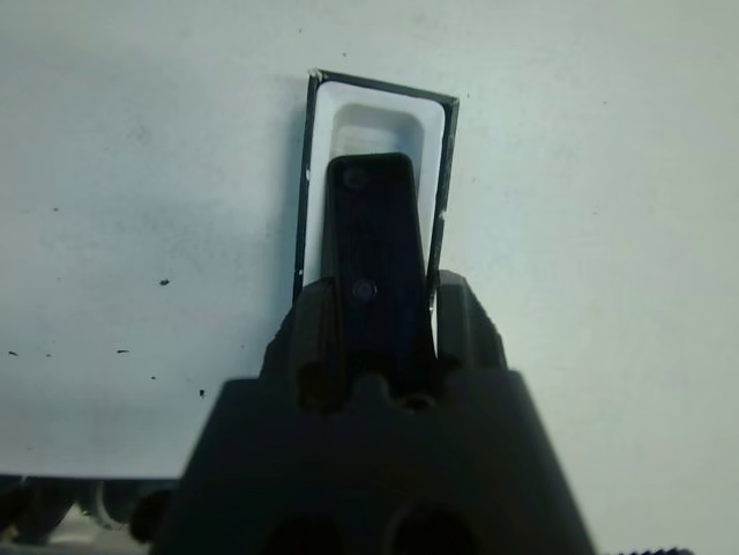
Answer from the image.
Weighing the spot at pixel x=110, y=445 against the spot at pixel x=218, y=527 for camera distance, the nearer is the spot at pixel x=218, y=527.
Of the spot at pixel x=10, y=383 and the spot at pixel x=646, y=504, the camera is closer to the spot at pixel x=10, y=383.
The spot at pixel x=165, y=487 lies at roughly 134 millimetres from the camera.
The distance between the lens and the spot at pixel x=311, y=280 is 113 millimetres.
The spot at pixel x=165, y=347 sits 128 millimetres from the camera.
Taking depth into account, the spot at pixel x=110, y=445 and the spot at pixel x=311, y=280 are 102 millimetres apart.
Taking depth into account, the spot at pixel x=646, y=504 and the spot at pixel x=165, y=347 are 264 millimetres apart.
